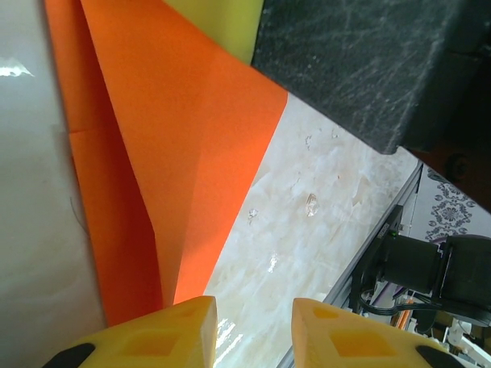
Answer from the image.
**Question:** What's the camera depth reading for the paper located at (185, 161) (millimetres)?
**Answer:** 98 millimetres.

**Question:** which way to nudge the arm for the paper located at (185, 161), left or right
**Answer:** Left.

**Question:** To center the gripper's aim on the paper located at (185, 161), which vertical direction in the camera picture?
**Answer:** Up.

